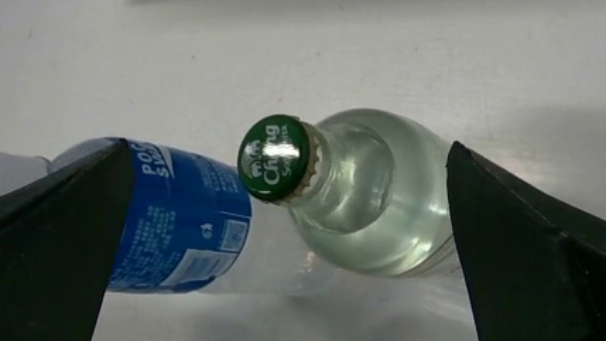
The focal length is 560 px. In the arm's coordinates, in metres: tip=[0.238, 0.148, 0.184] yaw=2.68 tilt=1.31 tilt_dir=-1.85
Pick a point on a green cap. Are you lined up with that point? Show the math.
Green cap: at (276, 157)
Going straight down, the gripper lands at: (323, 172)
Offset right in the picture ≈ -0.011 m
Offset up in the picture ≈ 0.004 m
Picture right, in the arm's axes = (cos(yaw), sin(yaw)) = (cos(2.68), sin(2.68)) = (-0.895, 0.445)
Picture up, in the arm's axes = (-sin(yaw), cos(yaw)) = (-0.445, -0.895)
Move = offset right × picture right + offset up × picture up = -0.011 × (-0.895, 0.445) + 0.004 × (-0.445, -0.895) = (0.008, -0.008) m
Target = tip + move = (0.238, 0.148) + (0.008, -0.008) = (0.246, 0.140) m
Distance to move = √(0.008² + (-0.008)²) = 0.011 m
Lined up (within 0.02 m)? 0.011 < 0.02, so yes
